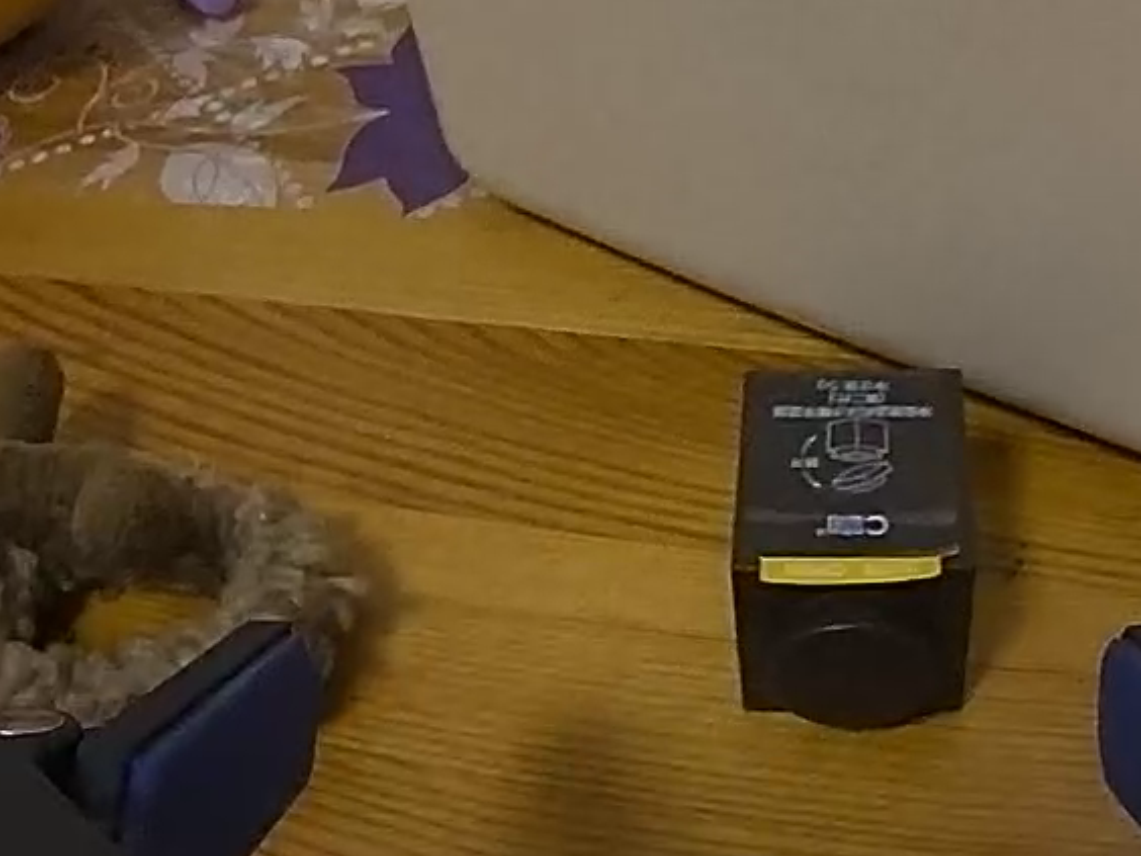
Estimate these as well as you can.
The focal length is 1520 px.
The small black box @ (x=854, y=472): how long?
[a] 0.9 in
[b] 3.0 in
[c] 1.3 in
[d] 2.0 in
[d]
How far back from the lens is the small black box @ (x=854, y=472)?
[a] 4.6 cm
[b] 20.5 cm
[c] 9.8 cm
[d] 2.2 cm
[b]
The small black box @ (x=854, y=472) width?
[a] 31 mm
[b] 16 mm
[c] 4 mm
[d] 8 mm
[a]
